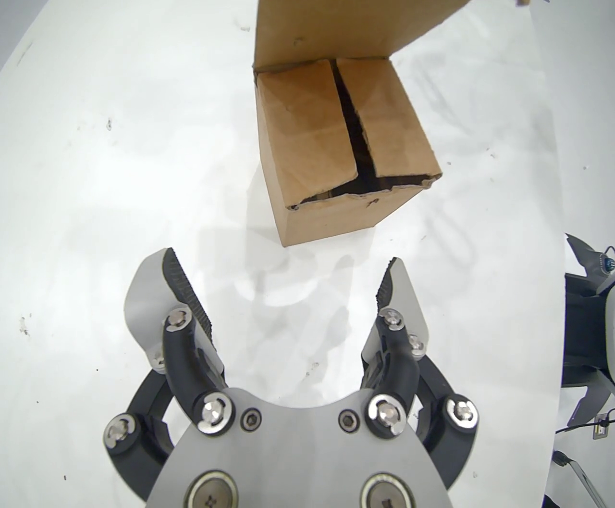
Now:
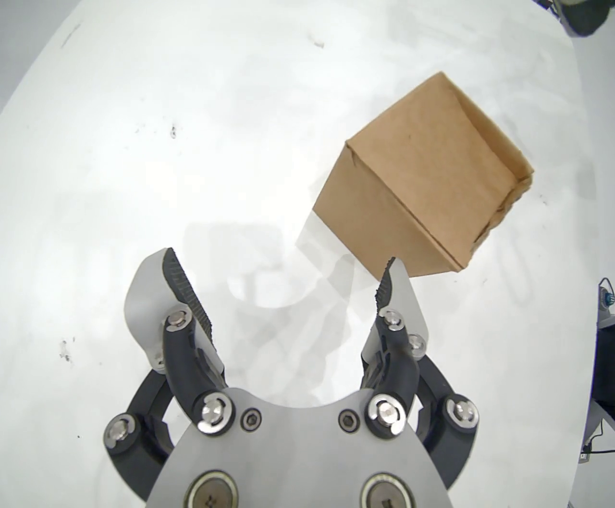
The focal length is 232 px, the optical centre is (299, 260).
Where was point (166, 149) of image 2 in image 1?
[103, 141]
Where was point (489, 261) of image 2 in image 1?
[428, 218]
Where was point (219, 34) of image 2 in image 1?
[151, 33]
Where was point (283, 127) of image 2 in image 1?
[210, 109]
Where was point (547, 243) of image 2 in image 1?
[497, 196]
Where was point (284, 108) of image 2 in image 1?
[211, 92]
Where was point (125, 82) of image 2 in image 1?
[68, 88]
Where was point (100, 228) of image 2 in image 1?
[48, 216]
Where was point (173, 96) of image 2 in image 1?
[109, 94]
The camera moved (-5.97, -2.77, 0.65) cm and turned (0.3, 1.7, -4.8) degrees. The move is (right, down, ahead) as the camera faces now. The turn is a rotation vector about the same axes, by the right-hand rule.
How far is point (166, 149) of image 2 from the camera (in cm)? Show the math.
Same point in image 1: (103, 141)
Lens distortion: too large to triangulate
Estimated depth ≈ 17.3 cm
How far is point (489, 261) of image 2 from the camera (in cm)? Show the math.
Same point in image 1: (428, 218)
Lens distortion: too large to triangulate
Estimated depth ≈ 20.1 cm
